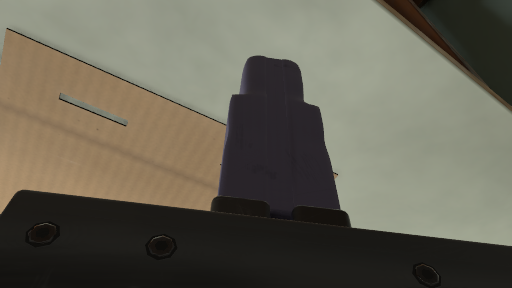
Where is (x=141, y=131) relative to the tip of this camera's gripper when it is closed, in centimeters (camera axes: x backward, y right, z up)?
(-10.6, -7.9, -1.3)

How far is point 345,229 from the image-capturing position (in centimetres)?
7.0

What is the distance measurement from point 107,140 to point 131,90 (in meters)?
0.04

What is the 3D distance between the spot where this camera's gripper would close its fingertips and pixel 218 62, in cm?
8.4

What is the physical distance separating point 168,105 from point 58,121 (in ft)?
0.24

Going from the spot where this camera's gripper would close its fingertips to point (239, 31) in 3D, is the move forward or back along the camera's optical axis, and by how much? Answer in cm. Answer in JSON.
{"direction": "forward", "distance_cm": 6.4}

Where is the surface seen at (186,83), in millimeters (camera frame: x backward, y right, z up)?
(-237, -42, 36)

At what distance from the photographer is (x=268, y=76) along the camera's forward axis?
13.1cm

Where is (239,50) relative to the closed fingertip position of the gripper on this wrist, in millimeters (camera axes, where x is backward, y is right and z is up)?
(-71, -14, 32)

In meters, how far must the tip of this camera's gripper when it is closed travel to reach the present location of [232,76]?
0.09

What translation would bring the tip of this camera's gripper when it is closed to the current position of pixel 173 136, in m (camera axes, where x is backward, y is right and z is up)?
(-0.108, -0.059, -0.016)

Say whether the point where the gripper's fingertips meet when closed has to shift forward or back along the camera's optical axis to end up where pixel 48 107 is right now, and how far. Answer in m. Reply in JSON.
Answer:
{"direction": "forward", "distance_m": 0.095}

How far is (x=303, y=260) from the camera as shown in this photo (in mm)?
63

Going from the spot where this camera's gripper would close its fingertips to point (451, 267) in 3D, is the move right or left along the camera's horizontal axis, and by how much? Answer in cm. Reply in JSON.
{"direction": "right", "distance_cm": 2.9}

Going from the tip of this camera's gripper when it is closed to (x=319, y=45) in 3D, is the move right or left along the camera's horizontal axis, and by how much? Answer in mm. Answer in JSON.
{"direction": "right", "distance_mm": 31}

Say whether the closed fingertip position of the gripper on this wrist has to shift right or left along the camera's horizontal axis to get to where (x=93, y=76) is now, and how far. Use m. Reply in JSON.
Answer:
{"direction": "left", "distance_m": 0.100}

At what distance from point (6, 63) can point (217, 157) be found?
137mm

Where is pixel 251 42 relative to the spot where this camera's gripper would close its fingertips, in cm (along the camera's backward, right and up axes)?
(-6.8, -0.7, 3.6)

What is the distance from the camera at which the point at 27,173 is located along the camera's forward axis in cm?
28.3

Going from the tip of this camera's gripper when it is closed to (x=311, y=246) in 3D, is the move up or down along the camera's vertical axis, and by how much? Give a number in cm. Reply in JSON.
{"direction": "down", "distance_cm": 3.8}
